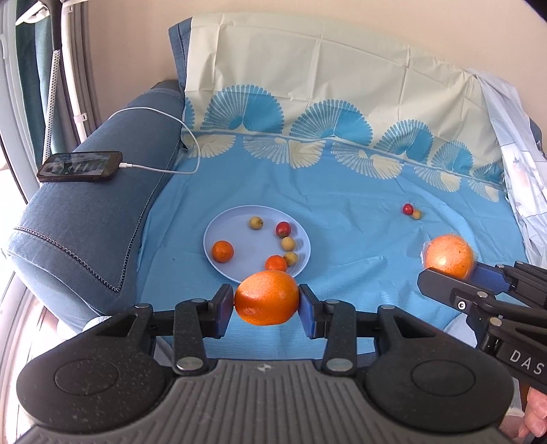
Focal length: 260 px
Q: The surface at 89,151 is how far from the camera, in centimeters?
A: 36.9 cm.
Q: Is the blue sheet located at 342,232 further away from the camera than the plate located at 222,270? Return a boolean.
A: True
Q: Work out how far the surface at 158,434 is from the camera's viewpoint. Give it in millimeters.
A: 35 mm.
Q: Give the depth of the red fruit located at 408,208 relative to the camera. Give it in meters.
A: 0.611 m.
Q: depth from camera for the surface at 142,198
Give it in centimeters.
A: 46.0 cm.
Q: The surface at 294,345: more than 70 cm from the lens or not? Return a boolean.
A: False
